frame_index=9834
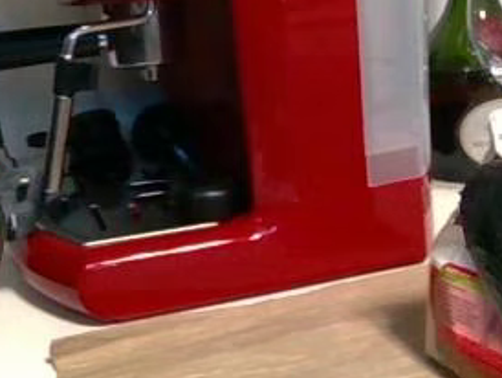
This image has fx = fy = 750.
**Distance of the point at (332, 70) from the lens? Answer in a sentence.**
That's 41.0 centimetres.

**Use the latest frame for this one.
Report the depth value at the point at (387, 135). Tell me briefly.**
Roughly 43.6 centimetres.

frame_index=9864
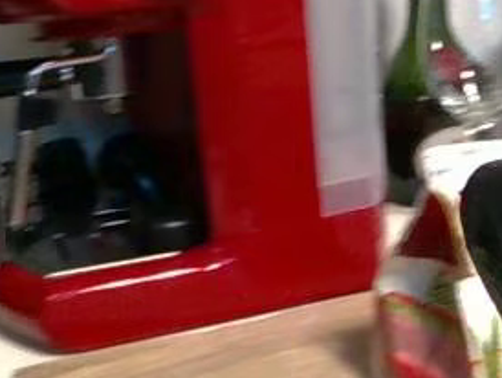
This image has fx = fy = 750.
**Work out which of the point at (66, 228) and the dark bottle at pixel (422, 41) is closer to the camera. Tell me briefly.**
Looks like the point at (66, 228).

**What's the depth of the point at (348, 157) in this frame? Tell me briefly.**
Estimated at 45.5 centimetres.

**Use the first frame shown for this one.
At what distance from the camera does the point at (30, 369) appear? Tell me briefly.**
About 36.6 centimetres.

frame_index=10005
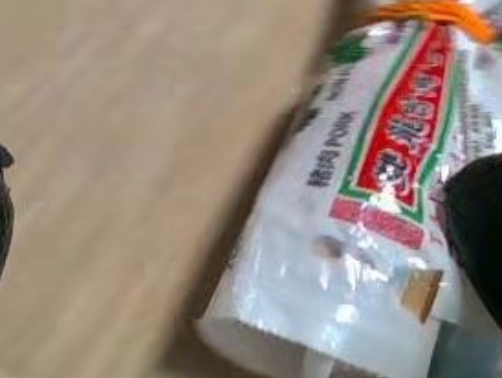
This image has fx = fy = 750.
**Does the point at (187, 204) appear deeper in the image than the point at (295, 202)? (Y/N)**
Y

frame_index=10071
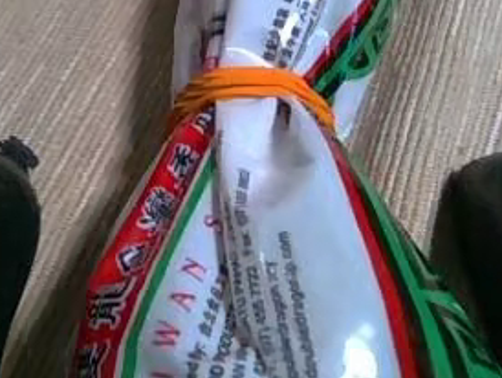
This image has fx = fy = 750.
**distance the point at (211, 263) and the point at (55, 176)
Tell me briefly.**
Just about 4.4 centimetres.

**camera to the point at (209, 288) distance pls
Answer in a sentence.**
Its depth is about 7.5 centimetres.

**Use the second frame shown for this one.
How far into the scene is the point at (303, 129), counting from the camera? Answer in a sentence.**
The camera is 43.3 centimetres from the point at (303, 129).

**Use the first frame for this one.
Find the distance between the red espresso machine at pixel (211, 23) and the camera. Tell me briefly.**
42.3 centimetres.

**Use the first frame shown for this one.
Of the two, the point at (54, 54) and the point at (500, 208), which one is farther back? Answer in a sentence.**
The point at (54, 54) is the more distant one.

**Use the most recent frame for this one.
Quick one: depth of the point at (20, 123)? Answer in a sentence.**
The point at (20, 123) sits about 11.7 centimetres away.

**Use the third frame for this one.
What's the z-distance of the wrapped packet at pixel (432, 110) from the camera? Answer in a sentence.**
It's 12.0 centimetres away.

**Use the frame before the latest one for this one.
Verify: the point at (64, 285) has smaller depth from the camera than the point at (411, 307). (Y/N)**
N

